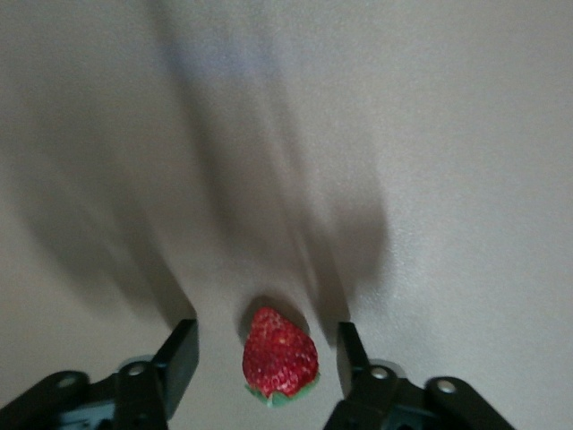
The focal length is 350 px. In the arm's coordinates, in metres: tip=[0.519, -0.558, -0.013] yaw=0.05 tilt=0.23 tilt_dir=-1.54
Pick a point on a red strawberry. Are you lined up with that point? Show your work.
Red strawberry: pixel (278, 362)
Going straight down, the gripper lands at: (267, 350)
Offset right in the picture ≈ 0.007 m
Offset up in the picture ≈ 0.017 m (as if seen from straight overhead; perspective puts the point's pixel below the landing spot)
Picture right, in the arm's axes = (cos(yaw), sin(yaw)) = (cos(0.05), sin(0.05)) = (0.999, 0.050)
Picture up, in the arm's axes = (-sin(yaw), cos(yaw)) = (-0.050, 0.999)
Move = offset right · picture right + offset up · picture up = 0.007 · (0.999, 0.050) + 0.017 · (-0.050, 0.999) = (0.006, 0.017) m
Goal = tip + move = (0.519, -0.558) + (0.006, 0.017) = (0.525, -0.541) m
Length of the move = √(0.006² + 0.017²) = 0.018 m
Lined up (within 0.02 m)? 0.018 < 0.02, so yes
